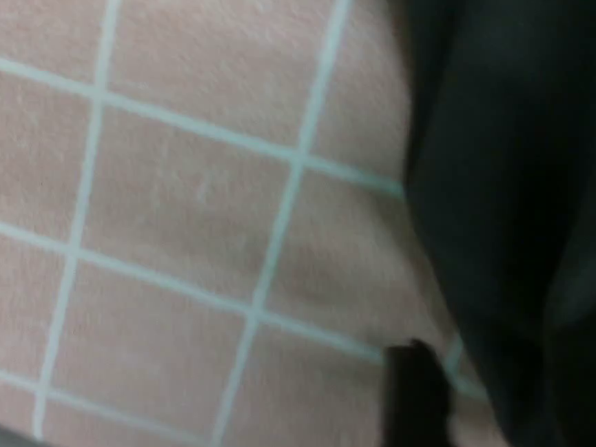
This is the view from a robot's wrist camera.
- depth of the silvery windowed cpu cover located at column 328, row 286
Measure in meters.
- I'd need a view that shows the silvery windowed cpu cover, and this one doesn't.
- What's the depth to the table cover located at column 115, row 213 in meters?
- 0.155 m
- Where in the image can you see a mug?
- I'd need a view that shows the mug, and this one doesn't.
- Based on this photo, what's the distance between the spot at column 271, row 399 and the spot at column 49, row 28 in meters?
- 0.105 m
